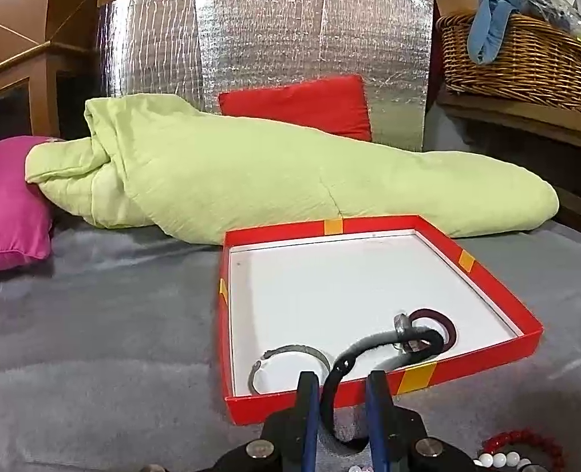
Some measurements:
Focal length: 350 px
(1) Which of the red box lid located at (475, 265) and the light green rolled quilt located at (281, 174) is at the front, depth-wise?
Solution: the red box lid
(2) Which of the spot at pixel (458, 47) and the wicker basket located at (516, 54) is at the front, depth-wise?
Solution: the wicker basket located at (516, 54)
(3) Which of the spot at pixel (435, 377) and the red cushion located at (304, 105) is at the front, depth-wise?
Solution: the spot at pixel (435, 377)
